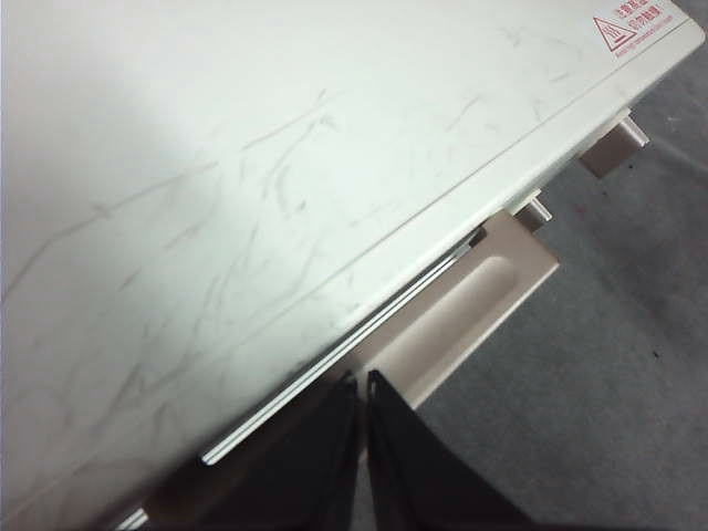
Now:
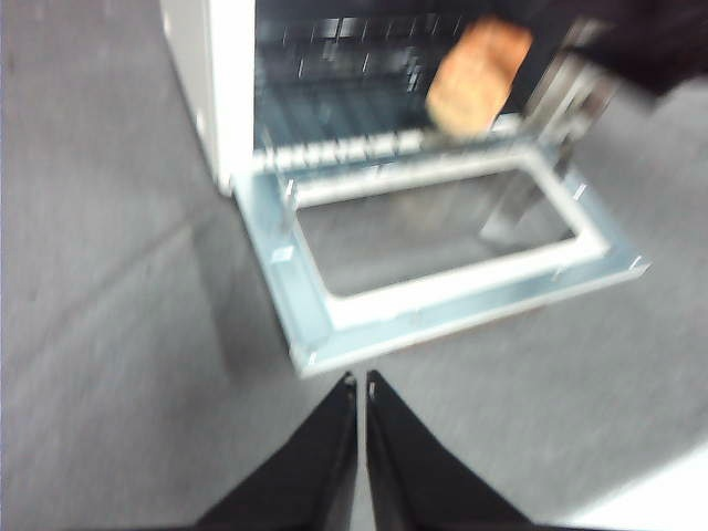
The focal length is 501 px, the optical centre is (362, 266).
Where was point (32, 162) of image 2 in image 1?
out of view
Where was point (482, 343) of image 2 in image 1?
out of view
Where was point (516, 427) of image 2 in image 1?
out of view
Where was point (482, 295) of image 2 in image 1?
out of view
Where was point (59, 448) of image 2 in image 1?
out of view
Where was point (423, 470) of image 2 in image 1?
on the gripper
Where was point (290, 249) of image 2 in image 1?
out of view
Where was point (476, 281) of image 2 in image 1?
out of view
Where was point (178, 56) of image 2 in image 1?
out of view
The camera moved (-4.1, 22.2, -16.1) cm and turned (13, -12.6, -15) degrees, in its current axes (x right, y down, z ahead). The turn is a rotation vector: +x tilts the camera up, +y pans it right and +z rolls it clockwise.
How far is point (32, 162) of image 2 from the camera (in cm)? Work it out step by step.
Same point in image 1: out of view, so can't triangulate
Depth by eye ≈ 38.5 cm
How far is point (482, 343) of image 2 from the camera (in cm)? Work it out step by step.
Same point in image 1: out of view, so can't triangulate
Depth by eye ≈ 37.8 cm
